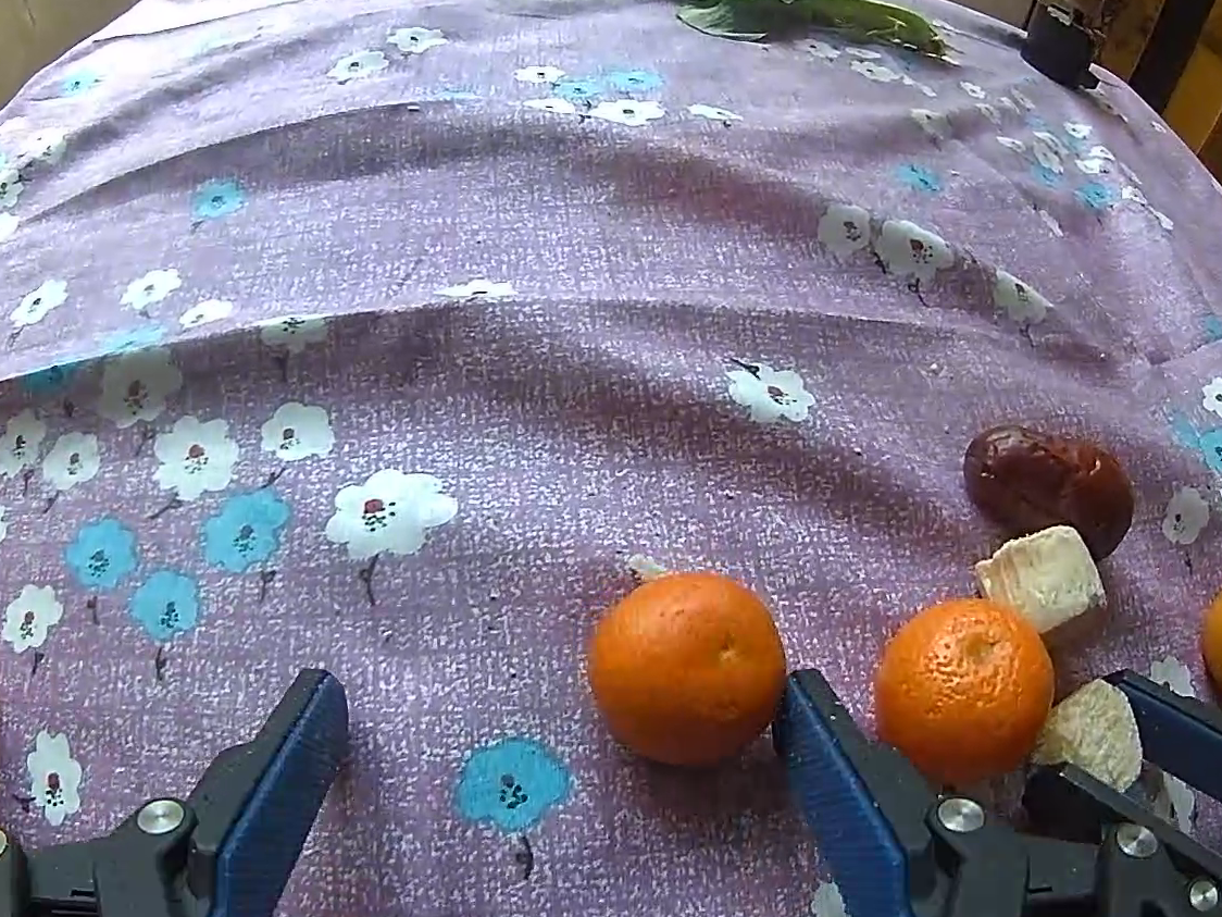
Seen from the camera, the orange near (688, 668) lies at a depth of 10 centimetres.
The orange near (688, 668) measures 3 centimetres across.
